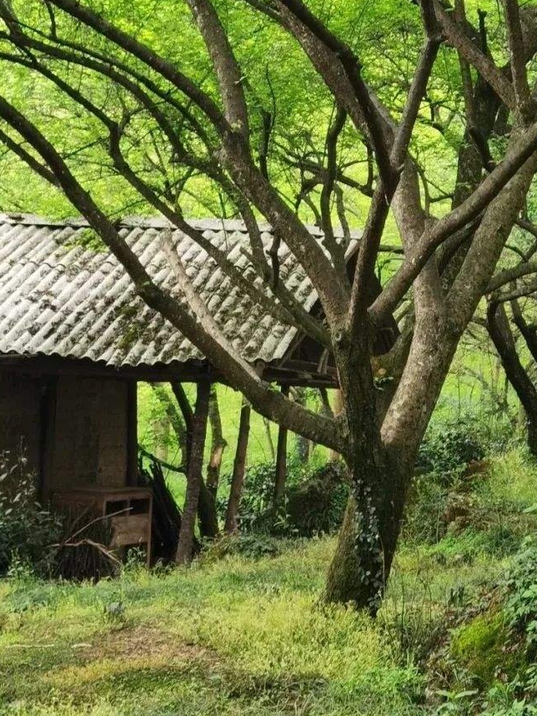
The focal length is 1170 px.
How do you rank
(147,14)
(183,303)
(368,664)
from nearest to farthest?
(368,664) < (147,14) < (183,303)

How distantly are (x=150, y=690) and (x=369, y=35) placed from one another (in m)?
6.10

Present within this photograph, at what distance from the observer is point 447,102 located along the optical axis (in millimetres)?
14681

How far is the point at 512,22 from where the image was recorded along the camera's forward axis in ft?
23.3

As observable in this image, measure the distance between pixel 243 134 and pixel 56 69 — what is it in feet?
17.6

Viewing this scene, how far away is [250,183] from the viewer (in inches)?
315

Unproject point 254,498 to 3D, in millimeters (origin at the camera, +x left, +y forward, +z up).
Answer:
(231, 20095, -2376)

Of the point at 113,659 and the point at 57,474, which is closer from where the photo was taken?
the point at 113,659

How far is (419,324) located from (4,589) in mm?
5482

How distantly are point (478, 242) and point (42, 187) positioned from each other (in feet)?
47.8

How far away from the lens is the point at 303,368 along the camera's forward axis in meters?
16.2

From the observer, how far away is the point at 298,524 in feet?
54.7

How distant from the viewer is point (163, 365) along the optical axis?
49.8 ft

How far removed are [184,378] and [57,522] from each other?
2.40 meters

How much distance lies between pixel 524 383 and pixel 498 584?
915 cm

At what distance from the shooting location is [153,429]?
2918 cm

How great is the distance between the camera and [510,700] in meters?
6.55

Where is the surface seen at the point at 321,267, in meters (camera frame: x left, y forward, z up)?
(-0.39, 8.50, 0.66)

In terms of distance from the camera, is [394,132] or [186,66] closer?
[394,132]

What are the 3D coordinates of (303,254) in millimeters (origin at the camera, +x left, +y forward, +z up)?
(-258, 8464, 752)

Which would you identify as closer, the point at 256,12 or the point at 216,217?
the point at 256,12

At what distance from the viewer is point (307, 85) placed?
1101 cm

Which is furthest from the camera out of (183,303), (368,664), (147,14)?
(183,303)
